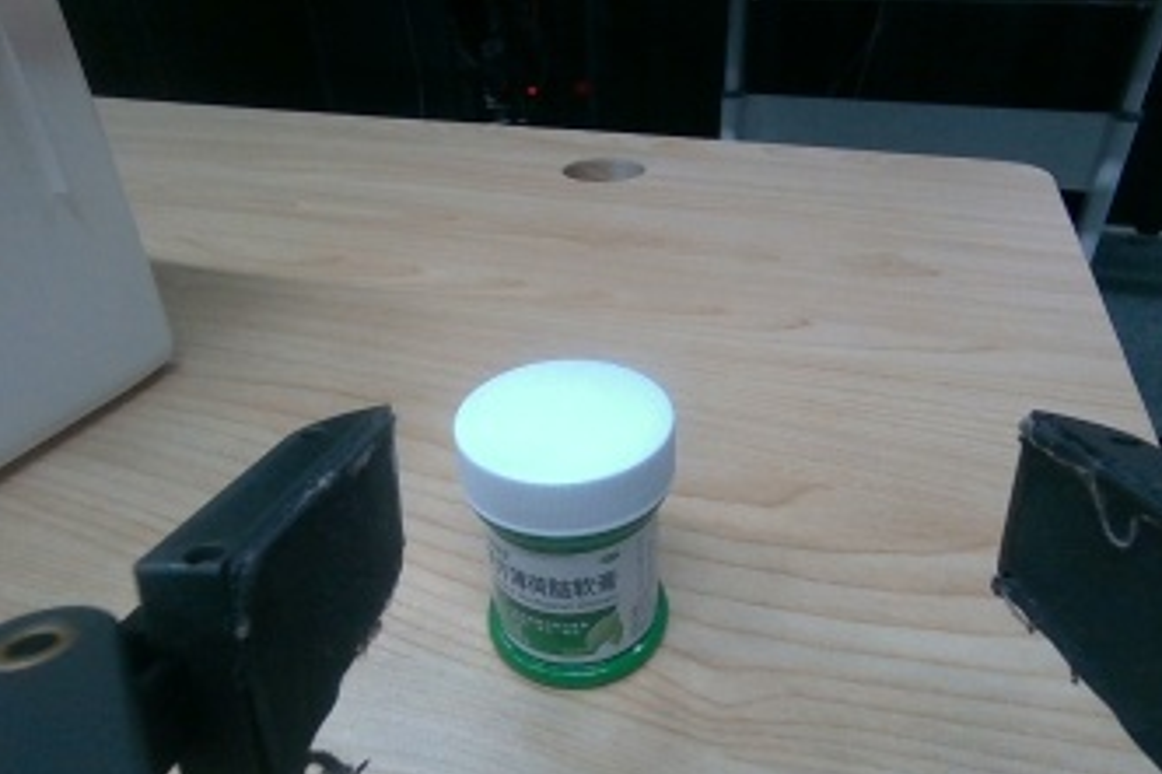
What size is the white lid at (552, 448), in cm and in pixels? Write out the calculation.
Actual size ≈ 3.7 cm
Opposite edges: (460, 448), (673, 448)
Apparent size = 673 - 460 = 213 px
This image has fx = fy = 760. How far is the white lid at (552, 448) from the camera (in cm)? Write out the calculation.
Depth = focal length × actual size / apparent size = 760 × 3.7 / 213 = 13.2 cm
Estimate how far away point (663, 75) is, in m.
1.741
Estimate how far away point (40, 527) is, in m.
0.196
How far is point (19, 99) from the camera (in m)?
0.194
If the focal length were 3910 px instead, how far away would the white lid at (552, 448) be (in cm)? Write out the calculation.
Depth = focal length × actual size / apparent size = 3910 × 3.7 / 213 = 67.9 cm
